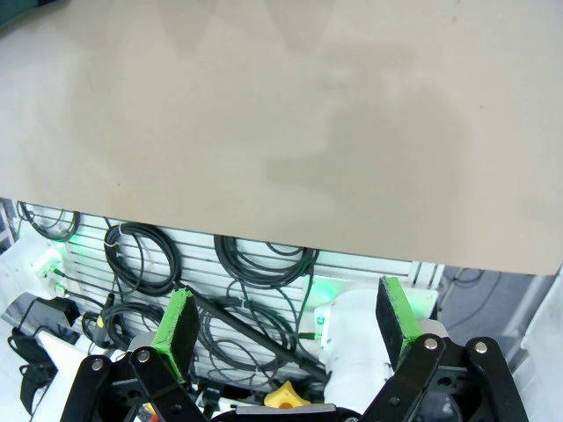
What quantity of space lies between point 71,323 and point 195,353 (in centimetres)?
40.5

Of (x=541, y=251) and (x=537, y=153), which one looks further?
(x=541, y=251)

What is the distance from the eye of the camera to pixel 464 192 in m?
0.296

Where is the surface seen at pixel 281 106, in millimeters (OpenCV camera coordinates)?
(0, -111, 299)

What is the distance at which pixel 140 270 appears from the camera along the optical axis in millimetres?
641

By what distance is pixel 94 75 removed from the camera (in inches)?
12.49

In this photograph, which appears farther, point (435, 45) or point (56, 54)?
point (56, 54)

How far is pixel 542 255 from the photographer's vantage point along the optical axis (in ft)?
0.991

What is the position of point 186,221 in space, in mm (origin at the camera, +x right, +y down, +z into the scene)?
(-117, 1, 382)

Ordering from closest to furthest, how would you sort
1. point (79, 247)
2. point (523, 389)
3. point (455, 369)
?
point (455, 369), point (79, 247), point (523, 389)

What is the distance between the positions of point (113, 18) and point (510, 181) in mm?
479

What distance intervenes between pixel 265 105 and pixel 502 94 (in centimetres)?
24.1

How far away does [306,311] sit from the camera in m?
0.589

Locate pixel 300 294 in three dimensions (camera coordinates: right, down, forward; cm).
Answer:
(3.5, 13.6, 58.0)

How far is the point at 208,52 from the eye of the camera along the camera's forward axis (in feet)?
0.938

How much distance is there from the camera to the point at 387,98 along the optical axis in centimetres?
27.4

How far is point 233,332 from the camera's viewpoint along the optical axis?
2.182ft

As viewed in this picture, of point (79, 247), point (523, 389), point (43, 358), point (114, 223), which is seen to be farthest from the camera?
point (43, 358)

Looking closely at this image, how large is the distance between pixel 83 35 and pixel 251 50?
229 millimetres

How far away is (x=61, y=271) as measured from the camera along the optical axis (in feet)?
2.219

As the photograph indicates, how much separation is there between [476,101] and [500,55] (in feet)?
0.187

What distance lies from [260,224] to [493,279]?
4.762 ft

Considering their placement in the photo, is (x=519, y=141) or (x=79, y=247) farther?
(x=79, y=247)
